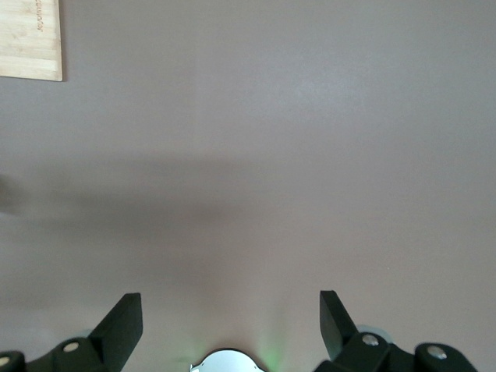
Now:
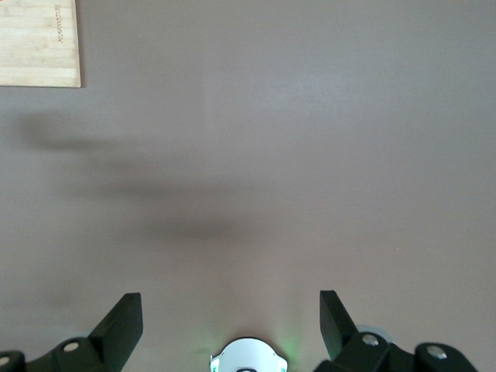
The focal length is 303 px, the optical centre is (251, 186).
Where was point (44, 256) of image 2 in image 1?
[19, 257]
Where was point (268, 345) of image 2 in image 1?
[249, 358]
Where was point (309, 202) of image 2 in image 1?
[300, 216]
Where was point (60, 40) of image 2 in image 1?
[40, 28]
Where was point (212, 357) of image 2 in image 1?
[192, 367]
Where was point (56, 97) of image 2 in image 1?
[35, 90]
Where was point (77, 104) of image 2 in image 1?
[58, 100]
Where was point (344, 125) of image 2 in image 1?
[341, 139]
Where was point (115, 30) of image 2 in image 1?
[101, 21]
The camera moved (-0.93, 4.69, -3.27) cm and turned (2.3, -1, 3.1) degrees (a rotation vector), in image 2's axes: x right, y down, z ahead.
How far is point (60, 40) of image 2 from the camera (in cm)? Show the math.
Match in image 1: (40, 28)
Lens distortion: small
Without the rotation = (40, 28) rotated by (-2.3, 1, -3.1) degrees = (44, 56)
Parallax in x = 44 − 60 = -16 px
Pixels from centre = 44 − 251 = -207 px
Depth = (focal length × move right − pixels from centre × move ahead) ÷ parallax = (303 × (-0.93) − (-207) × (-3.27)) ÷ (-16) = (-281.79 − 676.89) ÷ (-16) = -958.68 ÷ (-16) = 59.9 cm
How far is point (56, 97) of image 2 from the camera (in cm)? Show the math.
Match in image 1: (35, 90)
Lens distortion: small
Without the rotation = (35, 90) rotated by (-2.3, 1, -3.1) degrees = (41, 116)
Parallax in y = 116 − 97 = 19 px
Pixels from centre = 116 − 186 = -70 px
Depth = (focal length × move down − pixels from centre × move ahead) ÷ parallax = (303 × 4.69 − (-70) × (-3.27)) ÷ 19 = (1421.07 − 228.9) ÷ 19 = 1192.17 ÷ 19 = 62.7 cm
